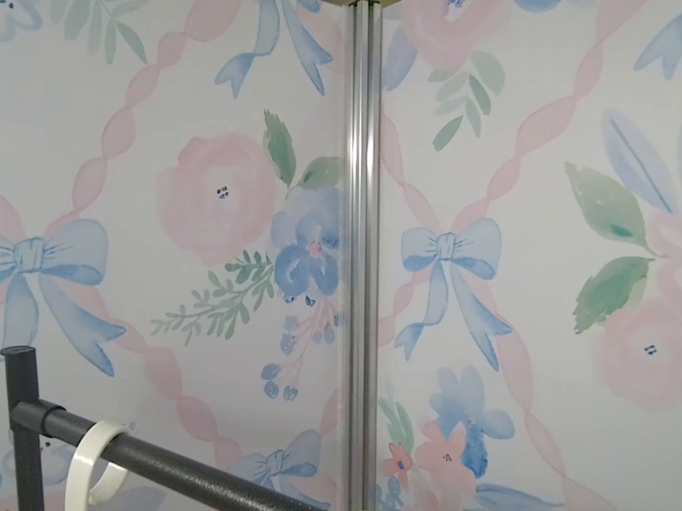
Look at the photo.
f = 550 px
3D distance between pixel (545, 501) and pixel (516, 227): 260 mm.
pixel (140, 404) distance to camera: 570 mm.
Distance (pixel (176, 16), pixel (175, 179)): 159 mm.
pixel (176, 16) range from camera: 573 mm.
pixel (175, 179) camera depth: 581 mm.
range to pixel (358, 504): 743 mm.
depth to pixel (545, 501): 560 mm.
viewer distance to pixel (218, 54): 604 mm.
